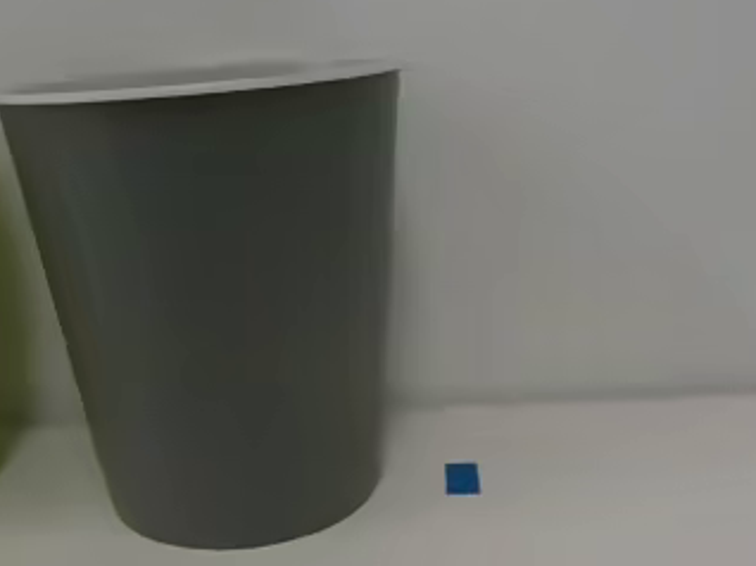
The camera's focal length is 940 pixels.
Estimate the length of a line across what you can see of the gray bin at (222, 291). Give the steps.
Actual size ≈ 16.4 cm
Edge pixels: (61, 322), (386, 296)
Apparent size = √((386 − 61)² + (322 − 296)²) = 326 px
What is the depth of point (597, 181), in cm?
57.8
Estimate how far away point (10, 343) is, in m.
0.636
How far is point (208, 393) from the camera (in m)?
0.443
